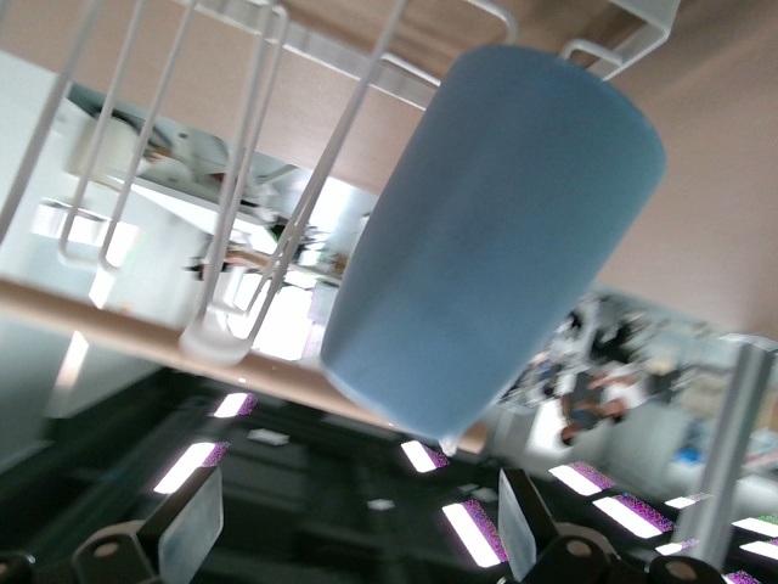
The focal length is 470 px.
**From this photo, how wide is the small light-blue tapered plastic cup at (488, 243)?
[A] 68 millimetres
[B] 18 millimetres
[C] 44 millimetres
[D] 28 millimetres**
[A] 68 millimetres

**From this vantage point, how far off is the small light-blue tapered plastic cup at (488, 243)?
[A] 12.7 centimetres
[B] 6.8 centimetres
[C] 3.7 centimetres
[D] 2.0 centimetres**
[A] 12.7 centimetres

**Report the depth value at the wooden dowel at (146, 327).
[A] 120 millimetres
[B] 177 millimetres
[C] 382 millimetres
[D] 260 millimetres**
[B] 177 millimetres

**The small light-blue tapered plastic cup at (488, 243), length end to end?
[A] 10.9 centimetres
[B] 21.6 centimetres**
[A] 10.9 centimetres

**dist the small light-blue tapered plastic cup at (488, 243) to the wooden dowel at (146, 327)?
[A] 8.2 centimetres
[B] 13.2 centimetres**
[B] 13.2 centimetres

